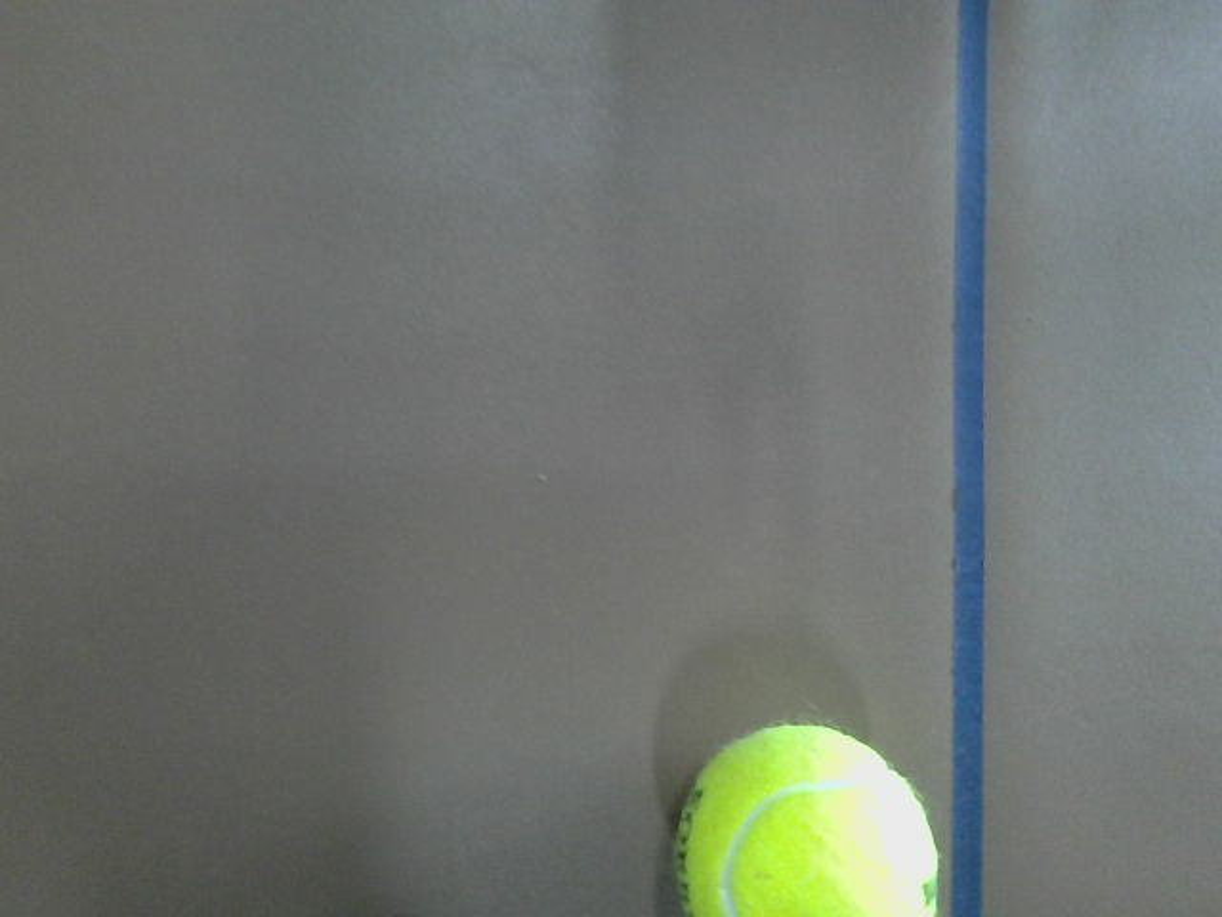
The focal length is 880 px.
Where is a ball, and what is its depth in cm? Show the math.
Pixel: (799, 826)
Endpoints: (680, 820), (927, 820)
Apparent size = 927 - 680 = 247 px
True size ≈ 6.3 cm
Distance = focal length · true size / apparent size = 880 · 6.3 / 247 = 22.4 cm
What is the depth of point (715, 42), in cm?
28.0
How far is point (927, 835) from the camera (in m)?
0.22
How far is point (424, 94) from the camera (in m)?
0.27
